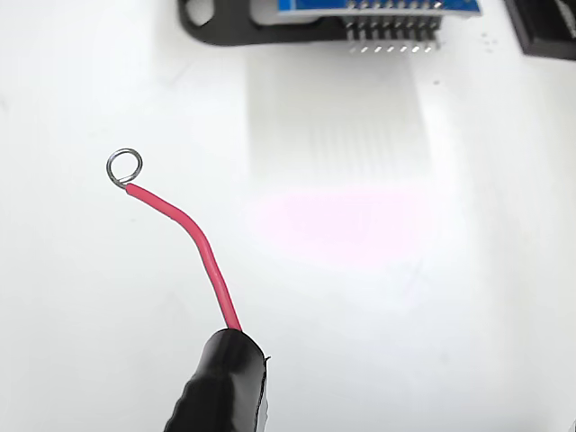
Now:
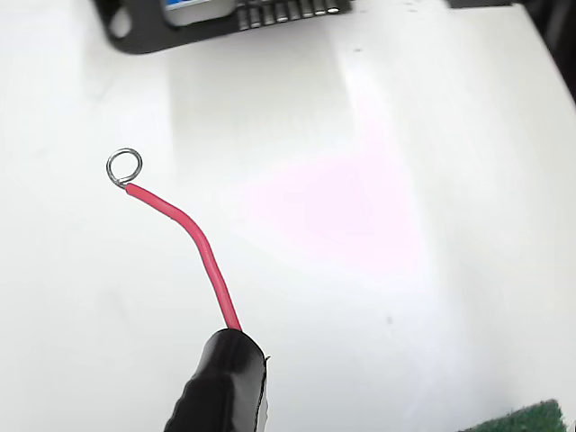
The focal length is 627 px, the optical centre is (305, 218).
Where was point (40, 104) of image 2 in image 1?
[105, 78]
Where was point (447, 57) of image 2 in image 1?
[519, 105]
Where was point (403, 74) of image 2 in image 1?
[478, 115]
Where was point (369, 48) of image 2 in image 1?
[448, 83]
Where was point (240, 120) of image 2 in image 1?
[317, 134]
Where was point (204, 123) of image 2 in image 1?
[280, 131]
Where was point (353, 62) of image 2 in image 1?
[431, 95]
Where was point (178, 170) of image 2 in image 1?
[250, 174]
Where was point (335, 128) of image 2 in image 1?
[409, 158]
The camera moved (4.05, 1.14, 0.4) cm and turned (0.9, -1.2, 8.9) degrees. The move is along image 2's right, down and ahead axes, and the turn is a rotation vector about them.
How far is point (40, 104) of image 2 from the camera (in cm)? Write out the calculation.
Match in image 1: (105, 78)
Lens distortion: too large to triangulate
Estimated depth ≈ 34.3 cm
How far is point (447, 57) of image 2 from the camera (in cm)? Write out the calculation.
Match in image 1: (519, 105)
Lens distortion: too large to triangulate
Estimated depth ≈ 33.0 cm
